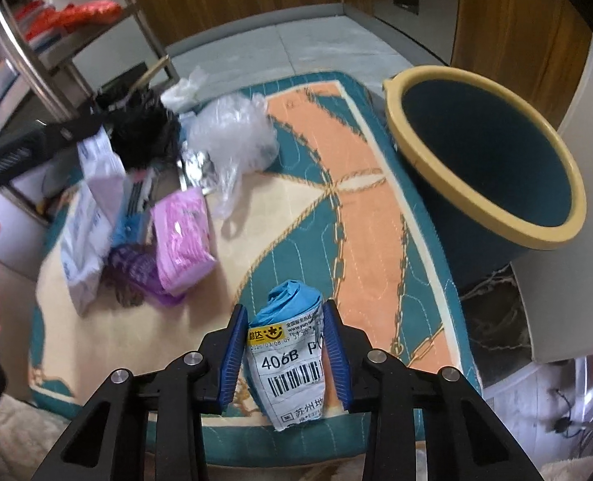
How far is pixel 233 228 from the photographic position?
206 mm

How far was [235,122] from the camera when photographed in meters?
0.19

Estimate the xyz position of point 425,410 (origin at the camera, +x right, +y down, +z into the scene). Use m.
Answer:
(0.042, 0.054, 0.059)

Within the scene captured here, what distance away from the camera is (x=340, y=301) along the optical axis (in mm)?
163

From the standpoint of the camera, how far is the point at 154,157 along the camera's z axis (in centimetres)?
21.8

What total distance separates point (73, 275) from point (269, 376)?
0.743 ft

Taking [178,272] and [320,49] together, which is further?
[320,49]

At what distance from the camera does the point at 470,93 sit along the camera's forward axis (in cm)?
23.9

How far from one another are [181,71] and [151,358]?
4.426 feet

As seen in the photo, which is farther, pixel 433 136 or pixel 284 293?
pixel 433 136

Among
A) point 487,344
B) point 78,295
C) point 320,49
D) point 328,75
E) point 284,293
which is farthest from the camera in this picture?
point 320,49

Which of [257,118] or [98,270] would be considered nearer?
[98,270]

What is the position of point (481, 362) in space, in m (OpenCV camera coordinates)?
(0.315, 0.202, 0.302)

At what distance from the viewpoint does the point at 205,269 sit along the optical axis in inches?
5.98

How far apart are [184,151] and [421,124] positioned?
0.30 metres

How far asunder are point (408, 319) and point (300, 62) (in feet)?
3.17

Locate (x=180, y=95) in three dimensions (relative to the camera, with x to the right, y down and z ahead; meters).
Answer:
(-0.154, -0.198, 0.274)

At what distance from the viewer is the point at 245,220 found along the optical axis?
20.7cm

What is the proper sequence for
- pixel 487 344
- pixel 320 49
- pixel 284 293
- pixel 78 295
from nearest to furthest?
pixel 284 293, pixel 78 295, pixel 487 344, pixel 320 49

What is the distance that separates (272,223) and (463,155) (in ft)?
1.10

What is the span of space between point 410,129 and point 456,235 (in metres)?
0.10

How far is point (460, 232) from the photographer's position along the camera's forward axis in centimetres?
18.6

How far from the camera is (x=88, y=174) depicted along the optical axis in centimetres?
12.9
